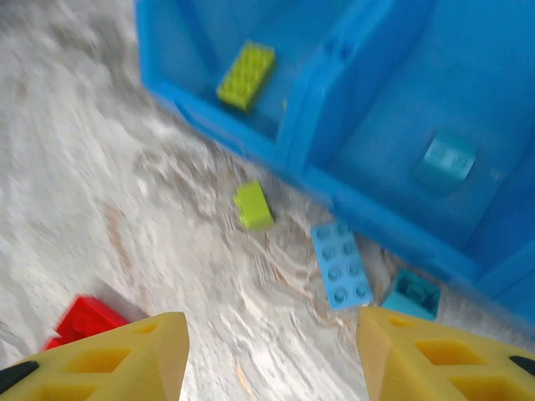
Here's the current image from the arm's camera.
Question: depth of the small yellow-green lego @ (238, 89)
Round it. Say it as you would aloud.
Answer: Twelve inches.

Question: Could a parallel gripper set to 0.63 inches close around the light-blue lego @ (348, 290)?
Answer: No.

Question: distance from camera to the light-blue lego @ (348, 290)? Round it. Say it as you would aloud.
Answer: Nine inches.

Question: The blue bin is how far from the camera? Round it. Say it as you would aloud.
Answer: Ten inches.

